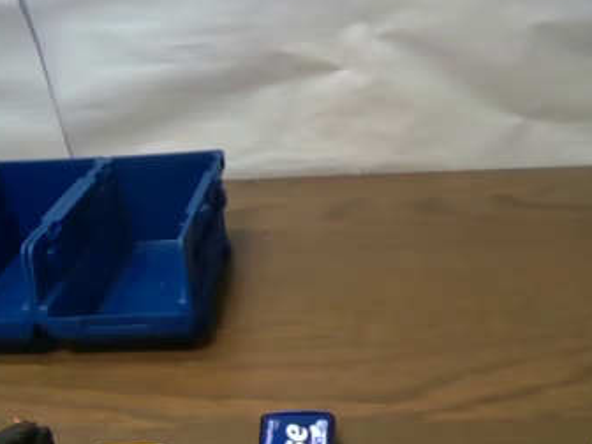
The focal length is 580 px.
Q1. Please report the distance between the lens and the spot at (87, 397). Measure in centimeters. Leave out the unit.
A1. 35.3

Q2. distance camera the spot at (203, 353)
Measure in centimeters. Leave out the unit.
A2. 38.1

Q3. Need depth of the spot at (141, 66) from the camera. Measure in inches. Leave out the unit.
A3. 22.4

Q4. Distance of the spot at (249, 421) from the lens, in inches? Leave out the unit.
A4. 12.7

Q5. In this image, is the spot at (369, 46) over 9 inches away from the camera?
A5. Yep

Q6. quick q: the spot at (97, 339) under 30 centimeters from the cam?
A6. Nope

